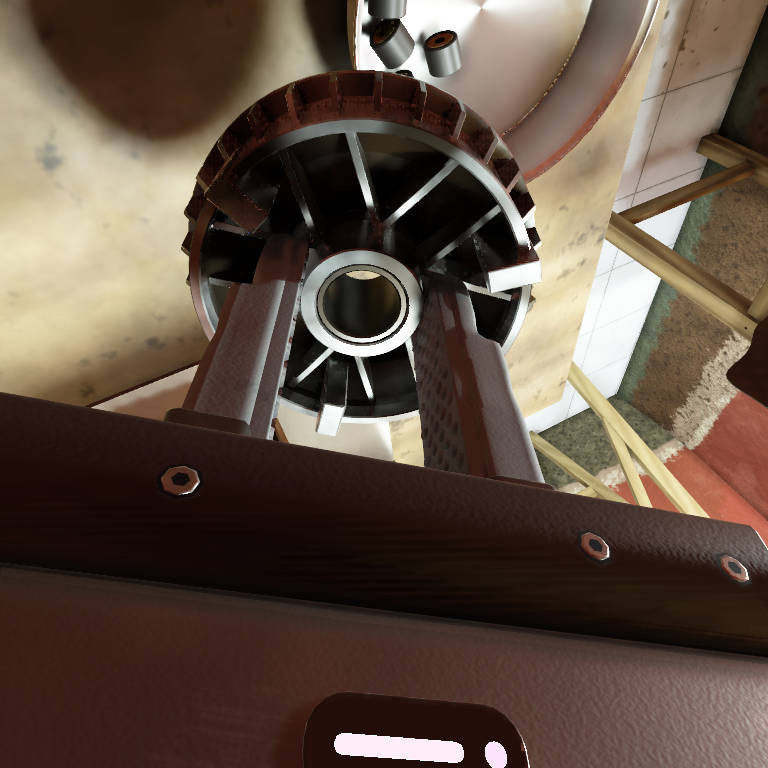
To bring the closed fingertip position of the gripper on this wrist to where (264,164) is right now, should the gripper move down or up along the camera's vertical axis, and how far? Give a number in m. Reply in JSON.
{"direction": "up", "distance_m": 0.027}

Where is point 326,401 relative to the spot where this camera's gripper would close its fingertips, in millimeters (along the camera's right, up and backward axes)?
(-11, -32, -10)

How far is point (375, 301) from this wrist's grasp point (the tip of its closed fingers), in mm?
14

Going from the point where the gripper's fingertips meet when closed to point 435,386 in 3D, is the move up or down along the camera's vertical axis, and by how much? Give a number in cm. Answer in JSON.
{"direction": "down", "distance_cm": 2.8}

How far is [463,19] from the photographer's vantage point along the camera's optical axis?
0.776ft

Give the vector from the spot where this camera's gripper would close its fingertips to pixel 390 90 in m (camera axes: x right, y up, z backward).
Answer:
(0.007, 0.044, 0.019)

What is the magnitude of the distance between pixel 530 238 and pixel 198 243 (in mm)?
88

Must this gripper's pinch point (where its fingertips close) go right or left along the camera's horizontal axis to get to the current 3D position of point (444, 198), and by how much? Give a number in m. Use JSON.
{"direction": "right", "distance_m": 0.022}

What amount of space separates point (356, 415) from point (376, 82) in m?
0.09

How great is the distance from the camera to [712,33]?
4.612 feet

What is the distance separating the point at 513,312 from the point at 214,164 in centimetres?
9.0

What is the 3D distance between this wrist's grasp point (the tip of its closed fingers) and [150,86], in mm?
137

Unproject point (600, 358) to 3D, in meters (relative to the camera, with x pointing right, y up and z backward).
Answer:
(0.941, 0.111, -2.342)

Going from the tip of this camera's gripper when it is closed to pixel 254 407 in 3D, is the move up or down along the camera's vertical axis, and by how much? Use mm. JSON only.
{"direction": "down", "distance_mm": 31}

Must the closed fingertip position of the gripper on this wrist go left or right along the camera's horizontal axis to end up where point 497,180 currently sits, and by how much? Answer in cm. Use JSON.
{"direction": "right", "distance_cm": 3.2}

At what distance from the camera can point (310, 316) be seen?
144 millimetres

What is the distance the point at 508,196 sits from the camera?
12.8 centimetres

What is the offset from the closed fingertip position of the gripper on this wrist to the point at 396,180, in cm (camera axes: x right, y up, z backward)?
(0.9, 2.7, 0.7)

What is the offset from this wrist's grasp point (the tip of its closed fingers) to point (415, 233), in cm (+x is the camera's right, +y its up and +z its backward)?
(1.5, 1.6, -0.6)

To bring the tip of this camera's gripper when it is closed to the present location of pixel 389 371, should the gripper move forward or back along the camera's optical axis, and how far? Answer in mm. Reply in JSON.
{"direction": "forward", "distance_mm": 29}
